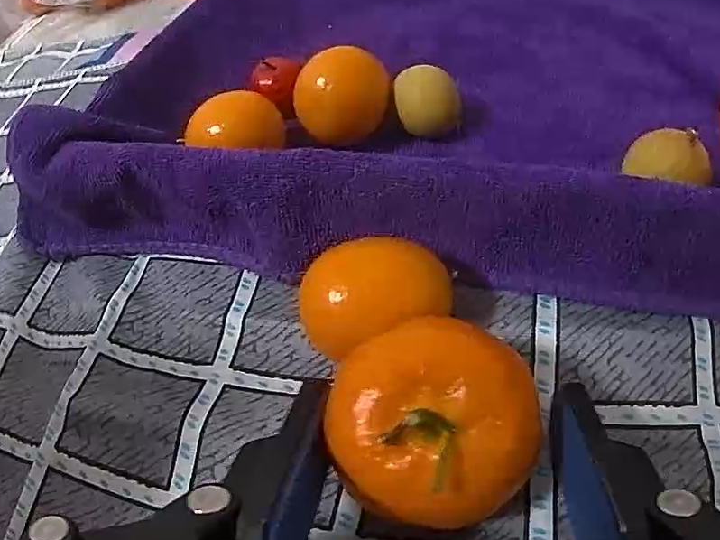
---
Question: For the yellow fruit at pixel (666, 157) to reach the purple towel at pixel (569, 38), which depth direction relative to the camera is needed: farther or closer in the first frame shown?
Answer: farther

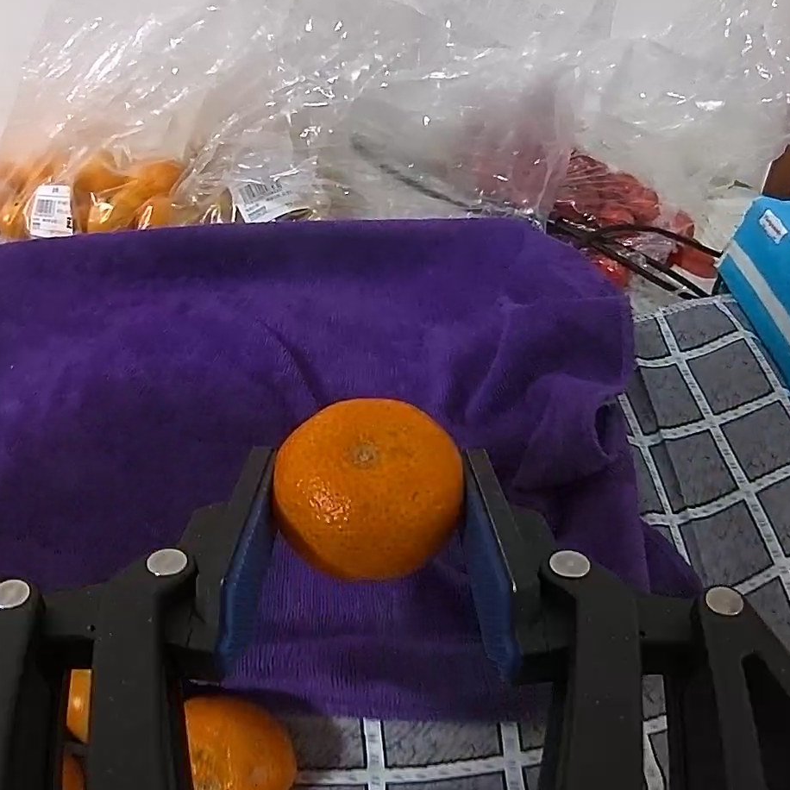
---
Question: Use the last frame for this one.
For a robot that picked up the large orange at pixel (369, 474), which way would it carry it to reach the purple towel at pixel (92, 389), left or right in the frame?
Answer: left

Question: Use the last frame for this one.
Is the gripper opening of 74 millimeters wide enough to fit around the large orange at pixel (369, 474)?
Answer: yes

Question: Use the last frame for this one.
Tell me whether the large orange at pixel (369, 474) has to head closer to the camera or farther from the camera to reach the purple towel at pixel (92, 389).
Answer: farther

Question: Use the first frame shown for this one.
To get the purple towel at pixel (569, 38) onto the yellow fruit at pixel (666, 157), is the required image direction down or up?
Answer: down

